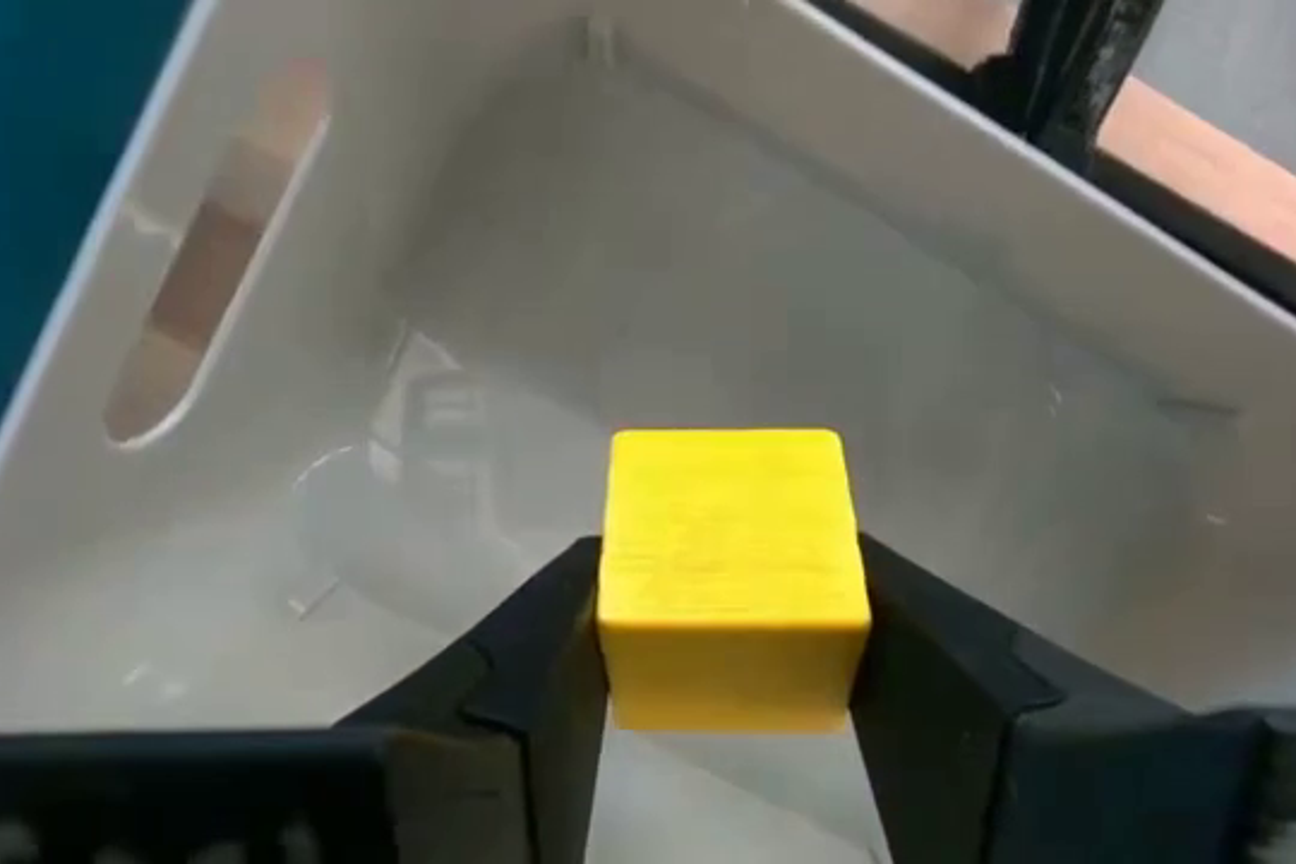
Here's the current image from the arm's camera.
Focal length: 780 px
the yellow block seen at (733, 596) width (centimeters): 3
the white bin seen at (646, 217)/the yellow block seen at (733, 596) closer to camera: yellow block
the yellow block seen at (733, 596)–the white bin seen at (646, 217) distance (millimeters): 102
